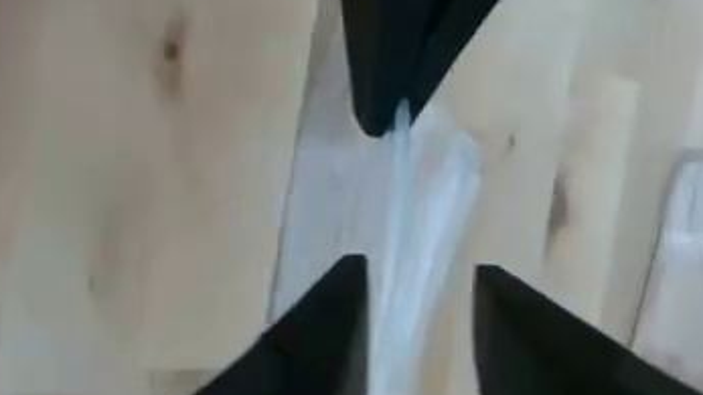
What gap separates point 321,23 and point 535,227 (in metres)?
0.137

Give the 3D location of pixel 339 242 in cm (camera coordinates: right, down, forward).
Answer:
(-0.5, 1.7, 25.9)

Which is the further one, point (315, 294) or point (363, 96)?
point (363, 96)

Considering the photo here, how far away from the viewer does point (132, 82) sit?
0.220m

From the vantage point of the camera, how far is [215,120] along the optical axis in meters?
0.233

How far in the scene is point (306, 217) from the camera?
0.827ft

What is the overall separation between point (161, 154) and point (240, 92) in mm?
36

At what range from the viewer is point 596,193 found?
316 millimetres

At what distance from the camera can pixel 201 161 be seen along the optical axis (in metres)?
0.233

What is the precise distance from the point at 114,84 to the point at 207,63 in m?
0.032

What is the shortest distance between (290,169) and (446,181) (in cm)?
7.1

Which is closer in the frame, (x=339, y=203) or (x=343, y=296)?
(x=343, y=296)

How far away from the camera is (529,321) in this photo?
8.2cm

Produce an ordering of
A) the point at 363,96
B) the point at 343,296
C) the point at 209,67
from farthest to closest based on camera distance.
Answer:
the point at 209,67 > the point at 363,96 > the point at 343,296

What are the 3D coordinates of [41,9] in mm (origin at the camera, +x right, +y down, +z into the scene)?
(-98, -60, 205)

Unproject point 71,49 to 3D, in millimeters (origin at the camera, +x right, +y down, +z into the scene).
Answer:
(-90, -48, 211)

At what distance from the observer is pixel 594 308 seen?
324mm

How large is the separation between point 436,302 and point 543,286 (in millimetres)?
60

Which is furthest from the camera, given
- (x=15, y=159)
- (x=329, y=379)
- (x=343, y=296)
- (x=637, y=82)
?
(x=637, y=82)

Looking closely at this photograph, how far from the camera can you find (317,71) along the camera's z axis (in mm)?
247

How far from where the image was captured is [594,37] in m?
0.306

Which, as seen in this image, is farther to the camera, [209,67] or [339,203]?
[339,203]

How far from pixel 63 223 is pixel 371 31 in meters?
0.140
